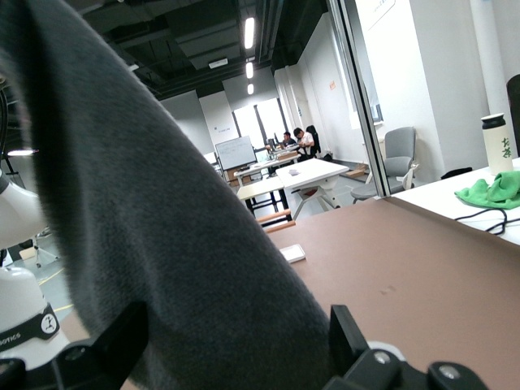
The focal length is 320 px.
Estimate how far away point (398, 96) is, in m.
2.83
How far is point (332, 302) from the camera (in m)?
0.63
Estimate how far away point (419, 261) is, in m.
0.69
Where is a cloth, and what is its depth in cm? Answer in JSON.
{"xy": [143, 229], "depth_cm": 14.1}
